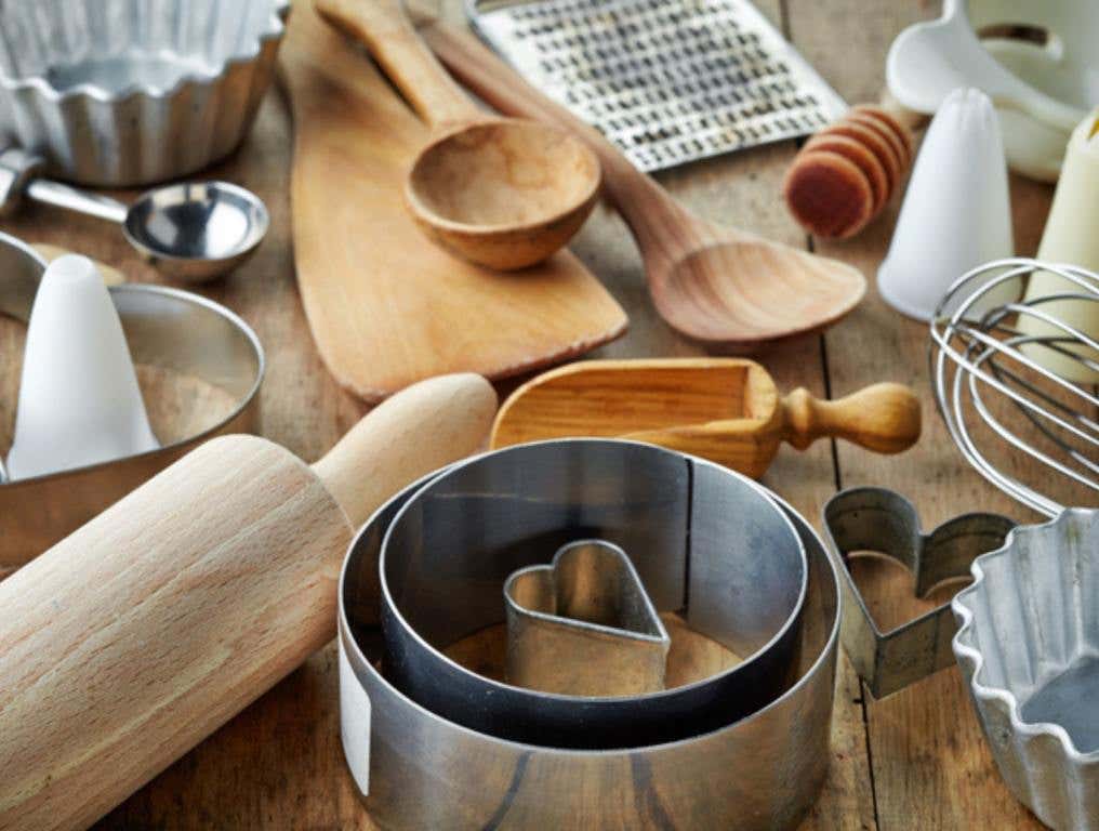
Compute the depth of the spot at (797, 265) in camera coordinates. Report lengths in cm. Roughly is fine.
roughly 85cm
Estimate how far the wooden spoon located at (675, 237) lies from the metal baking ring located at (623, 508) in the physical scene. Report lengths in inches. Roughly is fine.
roughly 7in
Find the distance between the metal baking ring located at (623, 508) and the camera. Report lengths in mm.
roughly 699mm
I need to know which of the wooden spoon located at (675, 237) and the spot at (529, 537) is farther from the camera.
the wooden spoon located at (675, 237)
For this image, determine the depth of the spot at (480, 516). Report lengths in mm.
roughly 691mm
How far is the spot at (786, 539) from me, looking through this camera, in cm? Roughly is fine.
roughly 67cm
